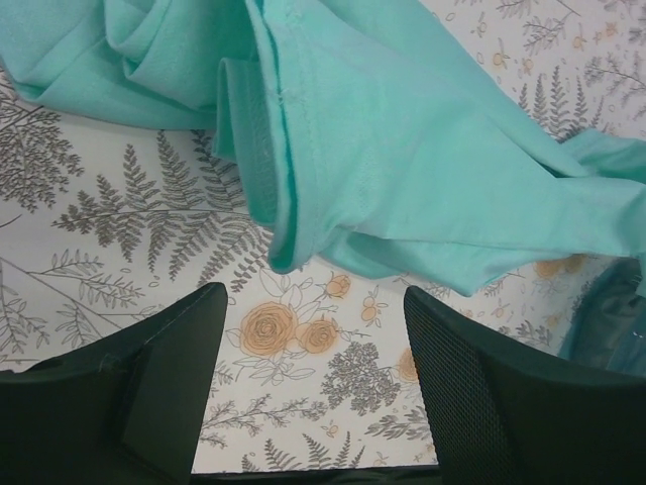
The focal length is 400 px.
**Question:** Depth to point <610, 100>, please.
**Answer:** 35.2 cm

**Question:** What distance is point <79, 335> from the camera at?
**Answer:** 21.2 cm

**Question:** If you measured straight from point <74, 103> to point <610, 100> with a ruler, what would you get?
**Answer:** 41.8 cm

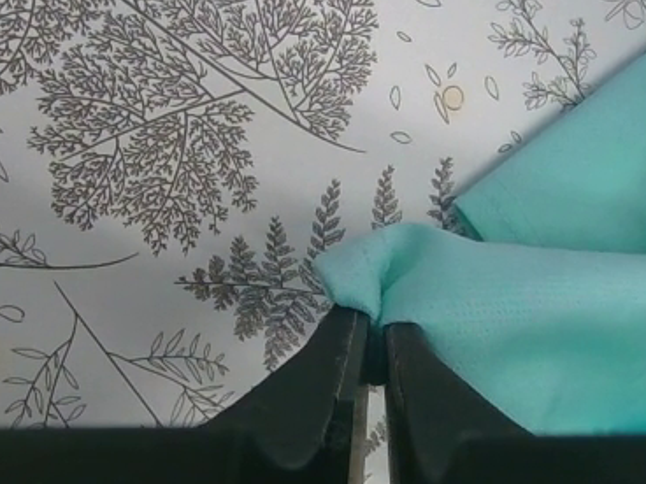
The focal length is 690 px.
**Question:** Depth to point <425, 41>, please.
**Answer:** 20.8 cm

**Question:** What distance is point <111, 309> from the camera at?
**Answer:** 19.4 cm

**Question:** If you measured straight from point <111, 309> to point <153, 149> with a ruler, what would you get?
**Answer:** 4.5 cm

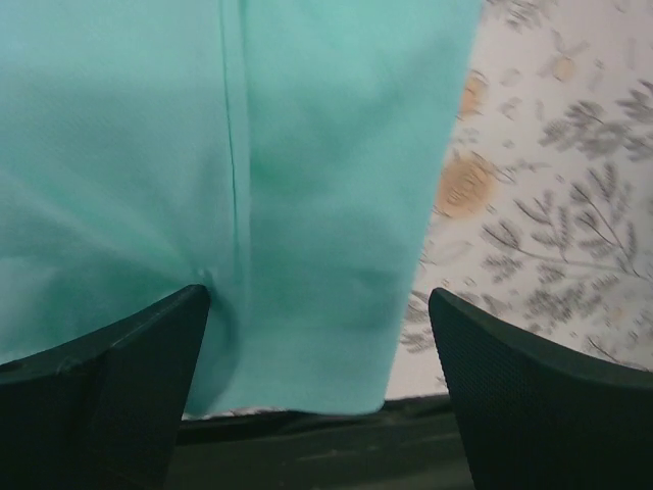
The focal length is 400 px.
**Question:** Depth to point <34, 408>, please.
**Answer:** 6.1 cm

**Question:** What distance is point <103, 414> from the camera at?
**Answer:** 8.1 cm

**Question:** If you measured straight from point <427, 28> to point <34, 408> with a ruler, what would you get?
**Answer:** 16.2 cm

